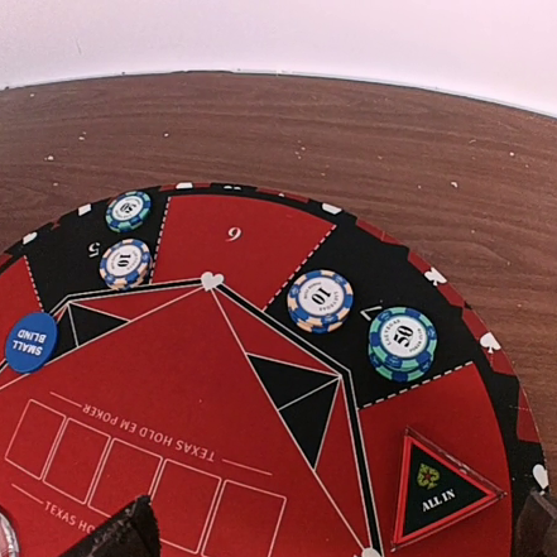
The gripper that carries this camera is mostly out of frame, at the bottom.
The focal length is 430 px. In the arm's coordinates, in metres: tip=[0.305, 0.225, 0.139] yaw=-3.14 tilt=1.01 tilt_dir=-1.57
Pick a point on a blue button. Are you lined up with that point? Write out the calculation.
Blue button: pixel (33, 337)
Going straight down, the gripper lands at: (341, 544)
Offset right in the picture ≈ -0.218 m
Offset up in the picture ≈ 0.114 m
Picture right, in the arm's axes = (cos(yaw), sin(yaw)) = (cos(-3.14), sin(-3.14)) = (-1.000, -0.002)
Picture up, in the arm's axes = (-sin(yaw), cos(yaw)) = (0.002, -1.000)
Move = offset right × picture right + offset up × picture up = -0.218 × (-1.000, -0.002) + 0.114 × (0.002, -1.000) = (0.218, -0.114) m
Target = tip + move = (0.305, 0.225) + (0.218, -0.114) = (0.523, 0.111) m
Length of the move = √(0.218² + (-0.114)²) = 0.246 m
Lined up (within 0.02 m)? 0.246 ≥ 0.02, so no
